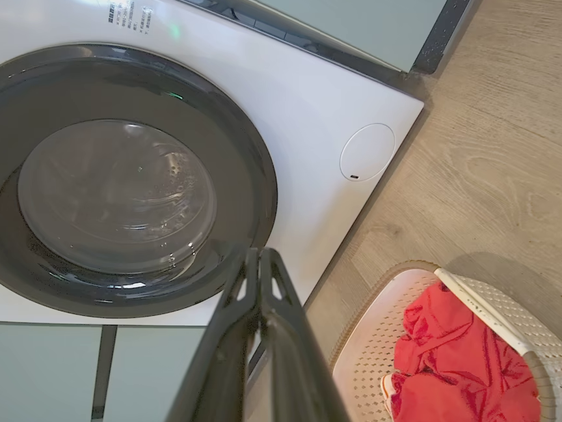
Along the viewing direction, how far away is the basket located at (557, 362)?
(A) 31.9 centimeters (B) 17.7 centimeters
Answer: A
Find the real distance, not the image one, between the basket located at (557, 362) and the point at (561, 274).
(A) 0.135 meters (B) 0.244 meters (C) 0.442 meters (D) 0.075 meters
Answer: A
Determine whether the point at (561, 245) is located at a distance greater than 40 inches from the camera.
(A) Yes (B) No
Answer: B
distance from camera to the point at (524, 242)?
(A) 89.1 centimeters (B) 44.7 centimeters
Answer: B
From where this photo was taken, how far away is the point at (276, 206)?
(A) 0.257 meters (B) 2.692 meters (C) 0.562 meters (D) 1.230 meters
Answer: C
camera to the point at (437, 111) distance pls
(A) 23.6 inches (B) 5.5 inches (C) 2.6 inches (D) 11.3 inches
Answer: A
